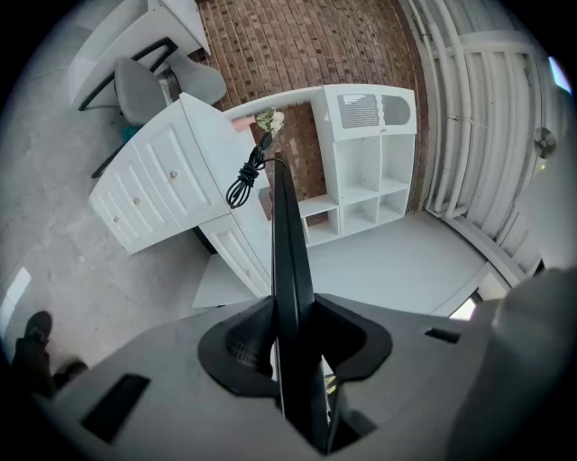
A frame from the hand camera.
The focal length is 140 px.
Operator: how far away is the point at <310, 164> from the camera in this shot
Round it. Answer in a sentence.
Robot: From the look of it, the point at <310, 164> is 102 cm from the camera.
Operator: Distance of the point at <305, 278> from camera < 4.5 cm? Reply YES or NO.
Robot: NO
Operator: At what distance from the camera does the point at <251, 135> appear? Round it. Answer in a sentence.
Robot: The distance between the camera and the point at <251, 135> comes out to 79 cm.
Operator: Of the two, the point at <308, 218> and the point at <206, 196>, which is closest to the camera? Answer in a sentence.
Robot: Between the point at <308, 218> and the point at <206, 196>, the lens is nearest to the point at <206, 196>.
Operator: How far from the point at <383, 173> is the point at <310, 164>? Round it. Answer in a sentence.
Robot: The estimated distance from the point at <383, 173> to the point at <310, 164> is 68 cm.
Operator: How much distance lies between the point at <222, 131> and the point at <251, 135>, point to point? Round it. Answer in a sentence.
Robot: The distance from the point at <222, 131> to the point at <251, 135> is 37 cm.
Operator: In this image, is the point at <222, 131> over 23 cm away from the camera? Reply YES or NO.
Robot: YES
